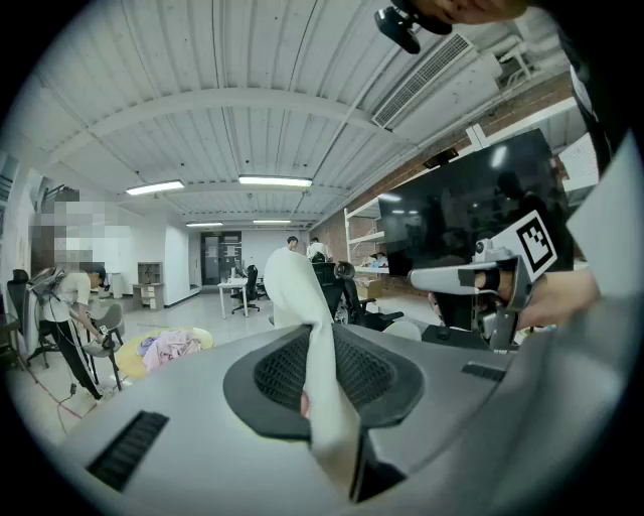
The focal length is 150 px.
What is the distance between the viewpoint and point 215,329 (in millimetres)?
2320

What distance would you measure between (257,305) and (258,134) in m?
3.76

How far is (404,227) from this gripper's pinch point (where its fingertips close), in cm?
112.2

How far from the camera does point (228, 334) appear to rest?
220.4 centimetres

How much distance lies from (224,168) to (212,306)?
11.052 ft

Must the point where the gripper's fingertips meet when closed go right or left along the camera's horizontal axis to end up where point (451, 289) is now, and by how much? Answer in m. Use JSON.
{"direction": "right", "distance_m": 0.136}

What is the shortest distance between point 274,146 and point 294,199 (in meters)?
2.01

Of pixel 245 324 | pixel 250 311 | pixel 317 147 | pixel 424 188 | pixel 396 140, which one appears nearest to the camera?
pixel 424 188

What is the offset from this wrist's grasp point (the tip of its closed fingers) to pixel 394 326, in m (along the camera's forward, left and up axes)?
(0.691, -0.436, -0.383)

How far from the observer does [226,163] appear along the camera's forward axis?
2073 mm

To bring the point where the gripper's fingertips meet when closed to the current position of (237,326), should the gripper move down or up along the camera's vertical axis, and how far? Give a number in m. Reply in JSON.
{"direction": "down", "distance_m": 1.338}

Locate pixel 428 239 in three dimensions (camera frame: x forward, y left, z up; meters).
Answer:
(0.867, -0.702, 0.088)

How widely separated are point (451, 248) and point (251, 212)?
4916mm

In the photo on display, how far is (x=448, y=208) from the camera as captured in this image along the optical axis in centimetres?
72.7

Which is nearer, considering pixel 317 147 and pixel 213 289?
pixel 317 147

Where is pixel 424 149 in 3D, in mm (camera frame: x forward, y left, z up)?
(1512, -1342, 1338)

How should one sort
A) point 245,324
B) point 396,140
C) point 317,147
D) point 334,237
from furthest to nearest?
1. point 334,237
2. point 245,324
3. point 317,147
4. point 396,140

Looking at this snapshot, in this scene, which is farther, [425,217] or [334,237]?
[334,237]

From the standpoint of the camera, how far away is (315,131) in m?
1.70

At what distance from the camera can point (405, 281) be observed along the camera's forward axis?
6.713 feet

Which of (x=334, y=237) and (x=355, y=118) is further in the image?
(x=334, y=237)

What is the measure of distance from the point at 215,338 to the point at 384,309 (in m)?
2.61

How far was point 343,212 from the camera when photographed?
12.451 feet

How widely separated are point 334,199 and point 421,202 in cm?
339.2

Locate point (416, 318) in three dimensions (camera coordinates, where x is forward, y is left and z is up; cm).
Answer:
(116.3, -85.4, -59.2)

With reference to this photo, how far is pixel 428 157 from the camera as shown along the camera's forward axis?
1.51m

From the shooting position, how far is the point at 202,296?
13.793 ft
